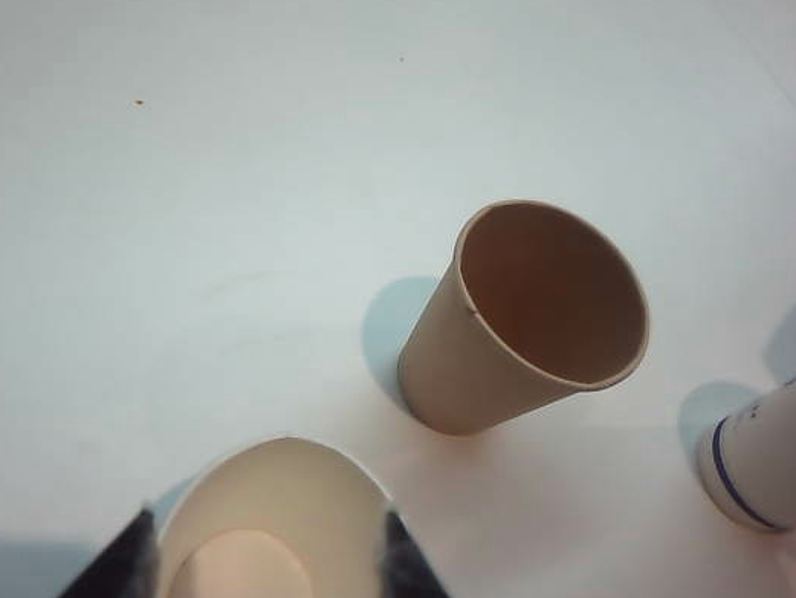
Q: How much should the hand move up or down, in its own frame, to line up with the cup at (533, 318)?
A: 8.9cm down
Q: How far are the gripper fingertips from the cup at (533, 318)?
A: 22.8cm
